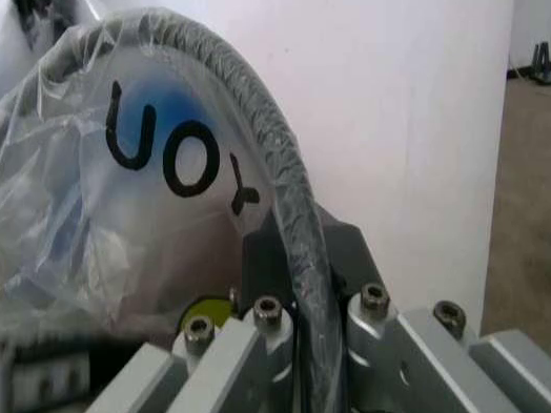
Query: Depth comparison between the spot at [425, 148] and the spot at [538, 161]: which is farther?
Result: The spot at [538, 161].
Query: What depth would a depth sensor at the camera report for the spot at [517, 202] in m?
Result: About 1.18m.
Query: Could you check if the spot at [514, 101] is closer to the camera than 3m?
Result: Yes.
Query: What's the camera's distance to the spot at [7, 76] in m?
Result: About 0.34m.
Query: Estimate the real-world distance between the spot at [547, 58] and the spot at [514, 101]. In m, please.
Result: About 0.67m.
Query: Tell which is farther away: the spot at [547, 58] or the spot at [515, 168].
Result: The spot at [547, 58].
